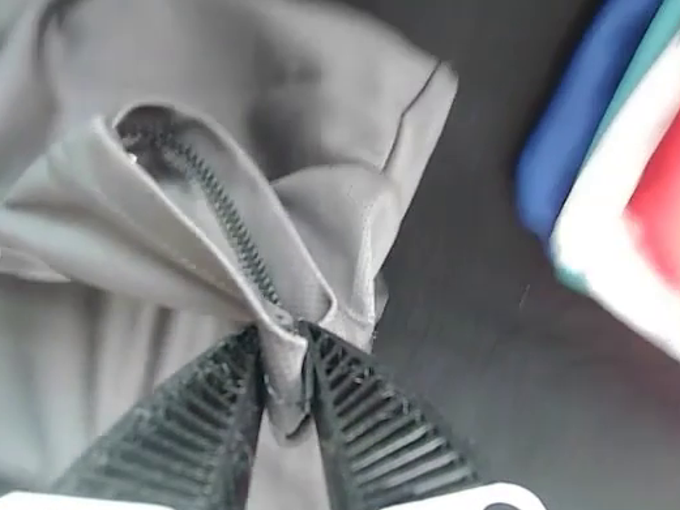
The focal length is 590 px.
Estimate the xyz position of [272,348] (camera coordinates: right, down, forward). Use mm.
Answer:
(-14, 20, 122)

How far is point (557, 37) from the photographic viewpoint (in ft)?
0.800

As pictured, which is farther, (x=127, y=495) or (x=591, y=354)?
(x=591, y=354)

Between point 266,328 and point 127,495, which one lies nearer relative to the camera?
point 127,495

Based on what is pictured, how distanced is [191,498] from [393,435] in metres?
0.033

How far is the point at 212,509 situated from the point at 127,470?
0.014 m

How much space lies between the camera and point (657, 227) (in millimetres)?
195

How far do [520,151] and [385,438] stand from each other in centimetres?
18.4

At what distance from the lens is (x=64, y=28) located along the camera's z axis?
21.5 centimetres

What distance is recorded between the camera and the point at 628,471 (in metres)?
0.277

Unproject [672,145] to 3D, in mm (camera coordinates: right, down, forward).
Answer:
(109, -36, 194)

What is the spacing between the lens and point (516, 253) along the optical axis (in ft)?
0.843

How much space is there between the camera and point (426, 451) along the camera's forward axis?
93mm

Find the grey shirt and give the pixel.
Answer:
[139, 103]

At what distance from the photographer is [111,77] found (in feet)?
0.710

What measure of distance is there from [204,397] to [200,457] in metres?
0.015

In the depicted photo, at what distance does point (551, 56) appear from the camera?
24.5 centimetres

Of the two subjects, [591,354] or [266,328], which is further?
[591,354]
